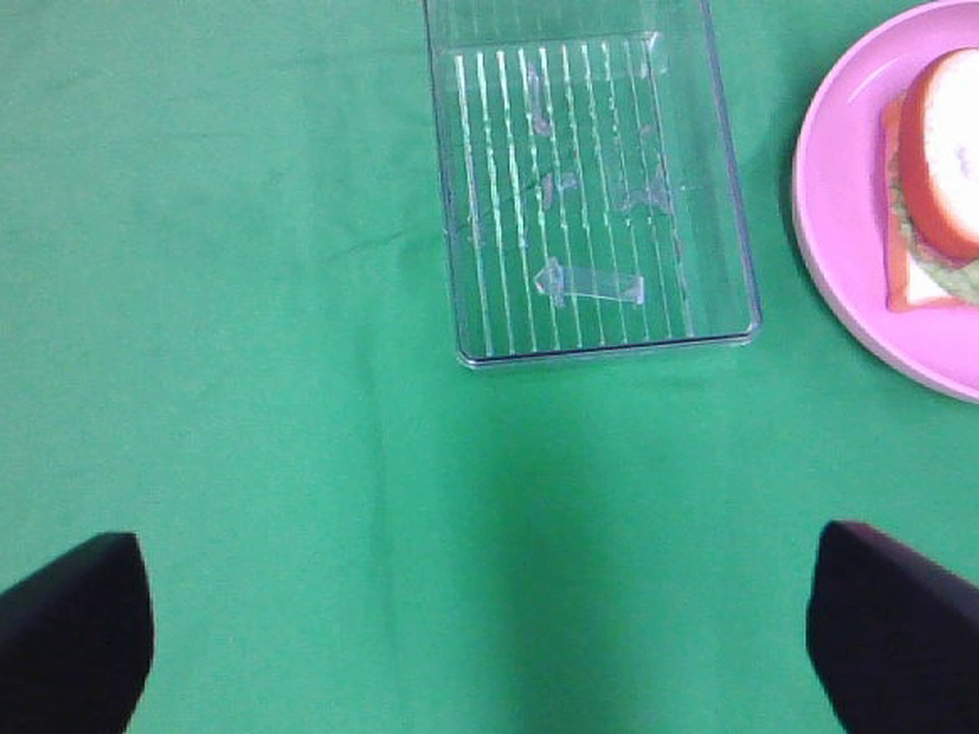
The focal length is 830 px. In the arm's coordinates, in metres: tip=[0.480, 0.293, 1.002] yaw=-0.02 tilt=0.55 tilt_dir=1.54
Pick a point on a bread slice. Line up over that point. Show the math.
Bread slice: pixel (959, 127)
Going straight down, the gripper lands at: (463, 545)
Gap right in the image ≈ 0.217 m
Gap up in the image ≈ 0.186 m
Image right, in the arm's axes = (cos(yaw), sin(yaw)) = (cos(-0.02), sin(-0.02)) = (1.000, -0.020)
Image up, in the arm's axes = (-sin(yaw), cos(yaw)) = (0.020, 1.000)
Move = gap right × image right + gap up × image up = 0.217 × (1.000, -0.020) + 0.186 × (0.020, 1.000) = (0.221, 0.182) m
Goal = tip + move = (0.480, 0.293) + (0.221, 0.182) = (0.701, 0.475) m
Distance to move = √(0.221² + 0.182²) = 0.286 m
Lined up already (within 0.02 m)? 0.286 ≥ 0.02, so no
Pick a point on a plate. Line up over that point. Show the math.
Plate: pixel (963, 352)
Going straight down, the gripper lands at: (463, 545)
Gap right in the image ≈ 0.238 m
Gap up in the image ≈ 0.095 m
Image right, in the arm's axes = (cos(yaw), sin(yaw)) = (cos(-0.02), sin(-0.02)) = (1.000, -0.020)
Image up, in the arm's axes = (-sin(yaw), cos(yaw)) = (0.020, 1.000)
Move = gap right × image right + gap up × image up = 0.238 × (1.000, -0.020) + 0.095 × (0.020, 1.000) = (0.240, 0.090) m
Goal = tip + move = (0.480, 0.293) + (0.240, 0.090) = (0.720, 0.383) m
Distance to move = √(0.240² + 0.090²) = 0.256 m
Lined up already (within 0.02 m)? 0.256 ≥ 0.02, so no
